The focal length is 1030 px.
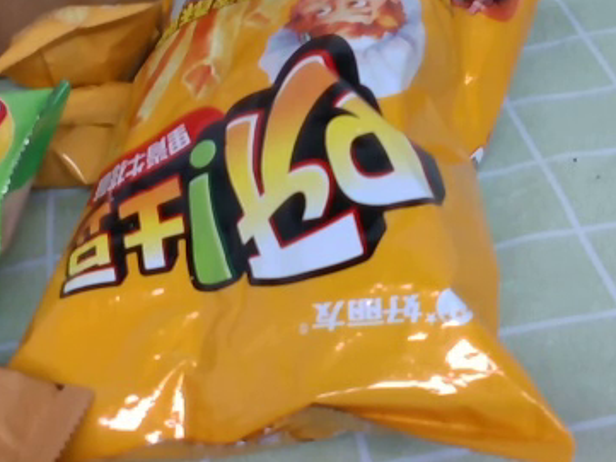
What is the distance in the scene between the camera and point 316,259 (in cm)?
28.9

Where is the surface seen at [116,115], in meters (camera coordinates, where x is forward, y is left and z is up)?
(0.415, 0.077, 0.047)

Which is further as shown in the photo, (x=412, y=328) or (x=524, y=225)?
(x=524, y=225)

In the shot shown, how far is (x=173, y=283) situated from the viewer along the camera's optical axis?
306mm

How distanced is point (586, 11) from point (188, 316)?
0.868ft

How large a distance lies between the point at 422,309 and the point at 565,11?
0.248 meters

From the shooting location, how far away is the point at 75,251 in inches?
13.08

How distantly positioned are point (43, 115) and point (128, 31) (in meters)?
0.104

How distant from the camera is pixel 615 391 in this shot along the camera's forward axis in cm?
31.3

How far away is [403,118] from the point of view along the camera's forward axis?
321 millimetres

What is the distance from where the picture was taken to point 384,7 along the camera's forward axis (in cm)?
34.1

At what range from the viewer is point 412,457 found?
0.301 metres

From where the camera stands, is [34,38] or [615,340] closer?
[615,340]

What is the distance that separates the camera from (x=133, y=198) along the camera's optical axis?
329mm

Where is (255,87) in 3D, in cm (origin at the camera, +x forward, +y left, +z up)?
(32.9, 1.7, 4.6)

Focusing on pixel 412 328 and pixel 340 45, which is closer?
pixel 412 328

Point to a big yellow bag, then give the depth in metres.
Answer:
[306,220], 0.296 metres

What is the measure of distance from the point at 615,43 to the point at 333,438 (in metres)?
0.236
